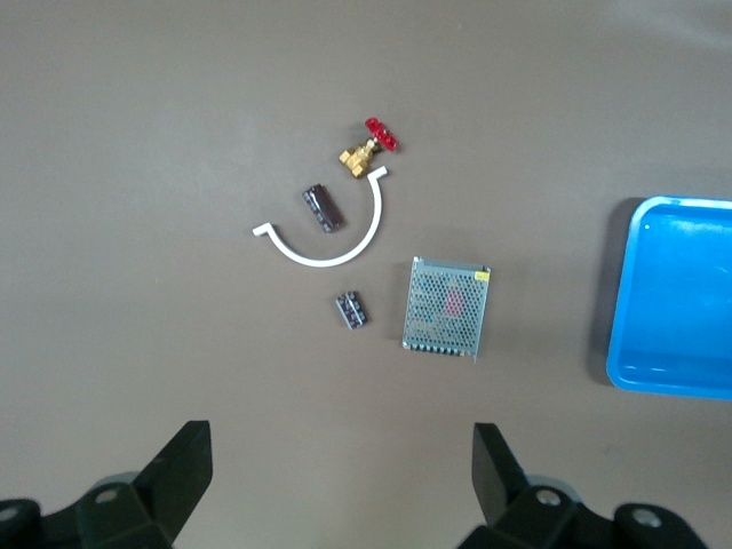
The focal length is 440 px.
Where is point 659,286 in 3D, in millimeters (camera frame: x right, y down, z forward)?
(399, 10, 605)

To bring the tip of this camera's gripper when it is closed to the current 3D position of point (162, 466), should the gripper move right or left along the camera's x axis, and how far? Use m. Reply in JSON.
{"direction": "left", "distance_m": 0.046}

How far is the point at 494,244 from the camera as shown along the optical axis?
0.610 metres

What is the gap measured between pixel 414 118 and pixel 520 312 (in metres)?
0.305

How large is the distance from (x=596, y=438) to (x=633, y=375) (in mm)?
111

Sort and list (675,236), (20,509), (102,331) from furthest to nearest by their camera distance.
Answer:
(102,331) → (675,236) → (20,509)

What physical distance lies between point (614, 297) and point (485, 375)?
0.209 m

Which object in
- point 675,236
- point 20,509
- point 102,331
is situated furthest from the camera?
point 102,331

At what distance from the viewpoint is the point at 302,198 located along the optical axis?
61.3 centimetres

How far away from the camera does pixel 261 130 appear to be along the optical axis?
0.602m

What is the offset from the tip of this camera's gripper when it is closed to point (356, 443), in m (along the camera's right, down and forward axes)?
(-0.010, 0.183, 0.499)

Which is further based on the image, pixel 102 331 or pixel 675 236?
pixel 102 331

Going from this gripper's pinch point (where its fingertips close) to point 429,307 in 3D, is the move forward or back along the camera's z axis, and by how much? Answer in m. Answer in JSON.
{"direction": "forward", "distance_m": 0.429}

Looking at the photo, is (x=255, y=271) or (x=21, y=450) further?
(x=21, y=450)

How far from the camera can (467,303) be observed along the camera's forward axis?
0.587 meters

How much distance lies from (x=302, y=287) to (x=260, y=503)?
0.350 m

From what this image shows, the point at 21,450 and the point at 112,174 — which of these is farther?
the point at 21,450

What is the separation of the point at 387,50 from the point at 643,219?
409 millimetres

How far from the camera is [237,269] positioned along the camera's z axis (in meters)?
0.632

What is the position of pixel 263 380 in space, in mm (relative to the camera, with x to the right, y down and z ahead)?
(-157, 149, 655)

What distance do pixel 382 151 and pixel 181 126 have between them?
27.9 cm

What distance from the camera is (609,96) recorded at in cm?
57.5

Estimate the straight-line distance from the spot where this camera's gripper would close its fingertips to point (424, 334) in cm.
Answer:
44.5

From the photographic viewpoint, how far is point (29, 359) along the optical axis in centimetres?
66.7

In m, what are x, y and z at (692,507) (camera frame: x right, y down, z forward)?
(0.479, 0.338, 0.653)

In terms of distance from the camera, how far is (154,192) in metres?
0.621

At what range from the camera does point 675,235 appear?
1.948ft
